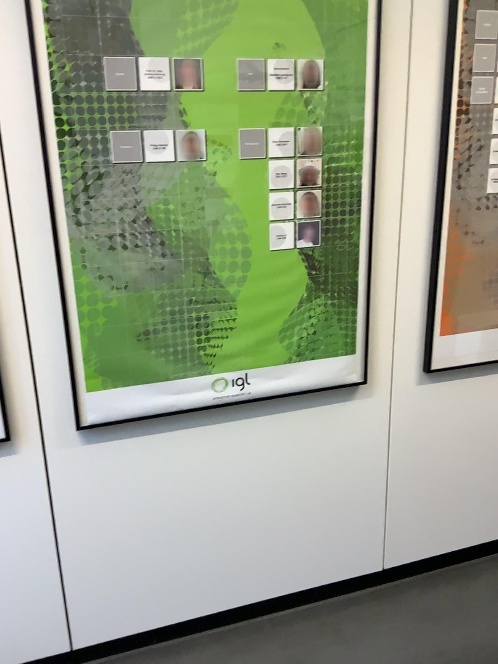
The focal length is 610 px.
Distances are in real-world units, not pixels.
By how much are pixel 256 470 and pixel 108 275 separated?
0.80m

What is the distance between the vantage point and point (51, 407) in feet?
5.51

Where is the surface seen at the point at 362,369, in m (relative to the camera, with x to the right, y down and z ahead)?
(0.37, 0.12, 1.98)

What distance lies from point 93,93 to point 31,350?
679mm

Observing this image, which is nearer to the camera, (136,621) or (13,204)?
(13,204)

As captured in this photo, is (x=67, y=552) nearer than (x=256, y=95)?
No

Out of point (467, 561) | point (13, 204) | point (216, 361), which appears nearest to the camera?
point (13, 204)

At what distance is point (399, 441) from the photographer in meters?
2.12

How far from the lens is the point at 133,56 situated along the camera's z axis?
1481mm

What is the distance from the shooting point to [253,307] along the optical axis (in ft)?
5.82

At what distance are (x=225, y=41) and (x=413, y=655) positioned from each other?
1.93 meters

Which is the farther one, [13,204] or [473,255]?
[473,255]

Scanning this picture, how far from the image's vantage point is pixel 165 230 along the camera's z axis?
1.62m

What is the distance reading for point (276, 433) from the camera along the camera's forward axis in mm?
1950

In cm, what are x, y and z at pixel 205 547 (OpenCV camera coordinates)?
(-14, 70, 199)

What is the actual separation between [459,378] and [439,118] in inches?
34.2

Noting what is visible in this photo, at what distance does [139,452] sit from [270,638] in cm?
82

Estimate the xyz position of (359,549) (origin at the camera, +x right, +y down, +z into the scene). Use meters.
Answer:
(0.40, 0.79, 2.21)

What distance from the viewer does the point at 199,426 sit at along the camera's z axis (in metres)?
1.86

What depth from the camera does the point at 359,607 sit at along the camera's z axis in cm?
217

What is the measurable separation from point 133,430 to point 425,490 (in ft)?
3.66

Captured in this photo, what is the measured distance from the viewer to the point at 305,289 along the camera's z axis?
181 centimetres

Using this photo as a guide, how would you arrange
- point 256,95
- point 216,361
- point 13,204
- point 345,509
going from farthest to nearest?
point 345,509
point 216,361
point 256,95
point 13,204
